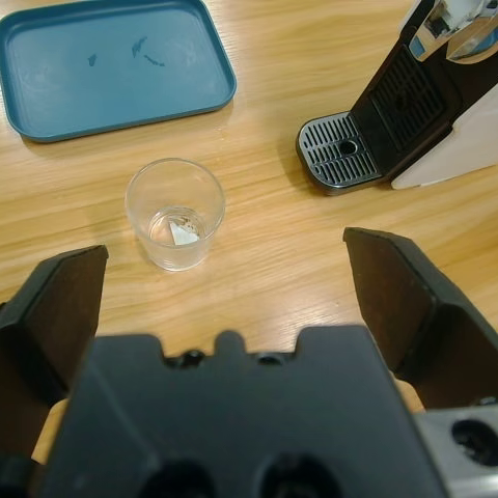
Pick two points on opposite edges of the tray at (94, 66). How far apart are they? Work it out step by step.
Physical size ≈ 24.2 cm
Edge pixels: (1, 83), (220, 41)
Apparent size = sqrt((220 - 1)^2 + (83 - 41)^2) = 223 px
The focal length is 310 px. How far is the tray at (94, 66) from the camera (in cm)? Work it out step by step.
Distance from the camera = focal length * physical size / apparent size = 310 * 24.2 / 223 = 33.6 cm
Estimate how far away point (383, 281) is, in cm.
9.4
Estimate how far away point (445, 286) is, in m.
0.076
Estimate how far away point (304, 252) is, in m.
0.317
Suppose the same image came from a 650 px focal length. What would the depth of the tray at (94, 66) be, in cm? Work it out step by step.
Distance from the camera = focal length * physical size / apparent size = 650 * 24.2 / 223 = 70.5 cm
